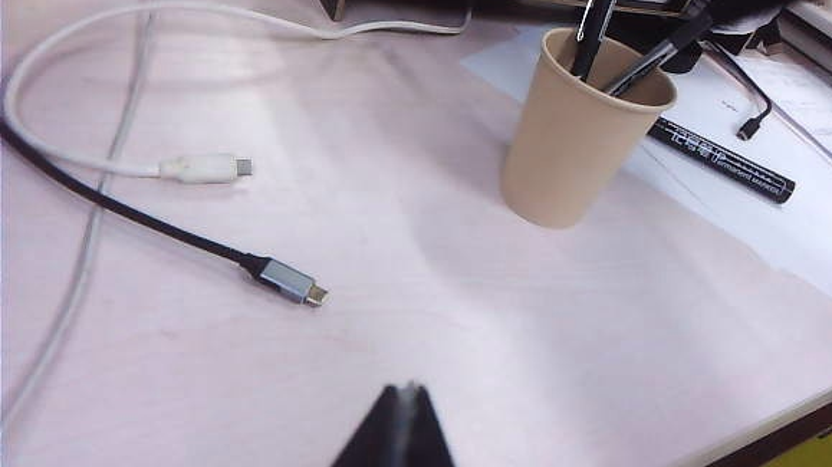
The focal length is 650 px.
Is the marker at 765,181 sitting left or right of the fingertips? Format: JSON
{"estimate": "right"}
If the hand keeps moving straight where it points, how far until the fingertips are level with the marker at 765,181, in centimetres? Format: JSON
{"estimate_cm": 34.4}
